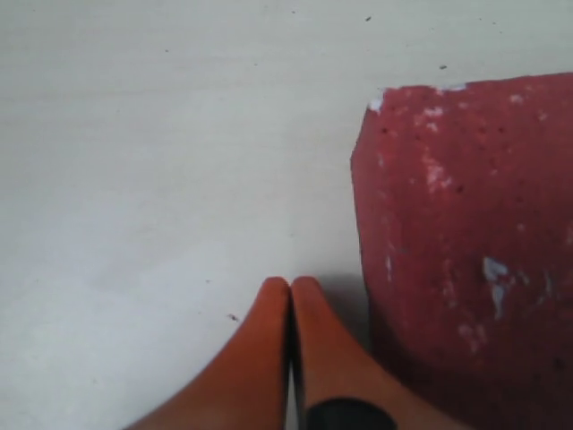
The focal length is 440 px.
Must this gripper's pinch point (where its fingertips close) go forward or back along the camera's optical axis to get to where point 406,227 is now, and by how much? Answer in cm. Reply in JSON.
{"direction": "back", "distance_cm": 2.4}

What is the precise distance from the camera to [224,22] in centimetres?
16.2

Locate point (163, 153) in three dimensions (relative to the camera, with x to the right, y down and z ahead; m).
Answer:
(-0.041, -0.014, 0.149)

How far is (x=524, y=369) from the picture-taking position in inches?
3.50

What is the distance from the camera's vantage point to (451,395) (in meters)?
0.09

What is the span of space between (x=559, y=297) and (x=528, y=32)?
0.11m

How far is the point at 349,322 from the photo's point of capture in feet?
0.44

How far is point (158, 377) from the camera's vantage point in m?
0.13

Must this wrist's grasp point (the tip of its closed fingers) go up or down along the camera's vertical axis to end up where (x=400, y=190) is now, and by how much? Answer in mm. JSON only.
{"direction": "up", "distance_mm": 33}

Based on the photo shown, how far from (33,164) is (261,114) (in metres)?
0.08

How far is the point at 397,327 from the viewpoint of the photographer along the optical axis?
3.88 inches

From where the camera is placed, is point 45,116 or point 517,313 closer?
point 517,313

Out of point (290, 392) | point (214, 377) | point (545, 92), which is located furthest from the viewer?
point (290, 392)

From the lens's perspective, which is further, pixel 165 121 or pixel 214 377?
pixel 165 121

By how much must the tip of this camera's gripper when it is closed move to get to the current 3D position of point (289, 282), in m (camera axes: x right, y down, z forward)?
(0.000, -0.005, 0.013)

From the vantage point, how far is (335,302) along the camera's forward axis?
0.14m

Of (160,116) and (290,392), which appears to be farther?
(160,116)

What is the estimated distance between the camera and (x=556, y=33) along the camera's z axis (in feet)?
0.51

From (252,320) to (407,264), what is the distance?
0.04m

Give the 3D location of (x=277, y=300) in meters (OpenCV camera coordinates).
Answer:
(-0.002, 0.024, 0.100)

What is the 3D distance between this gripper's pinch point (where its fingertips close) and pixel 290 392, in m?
0.02

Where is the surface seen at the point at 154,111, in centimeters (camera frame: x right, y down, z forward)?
(-4.5, -2.9, 15.4)

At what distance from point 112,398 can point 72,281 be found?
37mm

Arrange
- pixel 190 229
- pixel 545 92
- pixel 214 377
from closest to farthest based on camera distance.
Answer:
pixel 214 377
pixel 545 92
pixel 190 229

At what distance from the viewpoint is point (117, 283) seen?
13.9 cm

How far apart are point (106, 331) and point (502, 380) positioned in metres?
0.11

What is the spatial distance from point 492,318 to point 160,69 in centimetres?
13.0
